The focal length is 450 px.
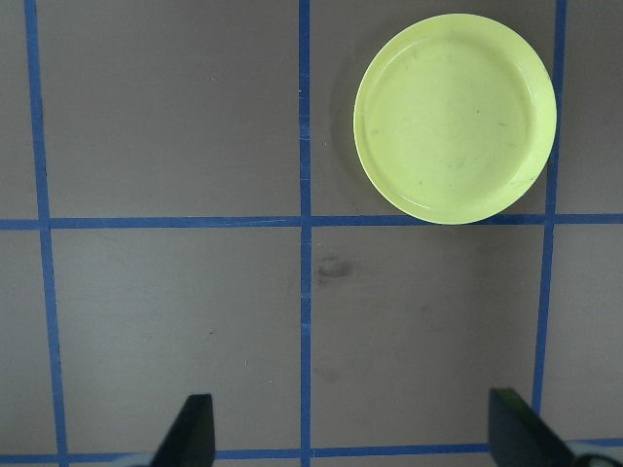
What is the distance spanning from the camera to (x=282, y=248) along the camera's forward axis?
43.2cm

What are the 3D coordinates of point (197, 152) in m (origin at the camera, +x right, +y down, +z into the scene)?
(-0.110, -0.075, 0.417)

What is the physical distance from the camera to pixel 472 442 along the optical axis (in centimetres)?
46.6

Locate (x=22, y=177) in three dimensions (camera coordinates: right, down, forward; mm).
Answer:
(-270, -51, 413)

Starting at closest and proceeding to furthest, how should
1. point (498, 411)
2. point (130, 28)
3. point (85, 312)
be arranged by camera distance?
point (498, 411)
point (130, 28)
point (85, 312)

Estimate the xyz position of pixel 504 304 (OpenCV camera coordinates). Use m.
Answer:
(0.188, 0.071, 0.448)

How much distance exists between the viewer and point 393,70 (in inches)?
16.14

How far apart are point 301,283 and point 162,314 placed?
0.138 meters

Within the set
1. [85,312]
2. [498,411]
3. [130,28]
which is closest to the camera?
[498,411]

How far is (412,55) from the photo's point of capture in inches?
16.09

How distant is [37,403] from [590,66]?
0.624m

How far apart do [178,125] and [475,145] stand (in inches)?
10.88

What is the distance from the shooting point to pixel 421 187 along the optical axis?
425mm

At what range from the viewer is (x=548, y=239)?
441mm

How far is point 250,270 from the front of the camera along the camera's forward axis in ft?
1.422

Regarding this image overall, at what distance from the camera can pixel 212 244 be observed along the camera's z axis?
0.429m

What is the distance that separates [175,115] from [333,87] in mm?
147

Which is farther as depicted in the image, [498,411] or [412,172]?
[412,172]

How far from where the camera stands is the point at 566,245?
44.3cm

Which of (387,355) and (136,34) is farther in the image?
(387,355)

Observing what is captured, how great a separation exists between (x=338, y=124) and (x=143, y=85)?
180 millimetres

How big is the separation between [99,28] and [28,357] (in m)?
0.318
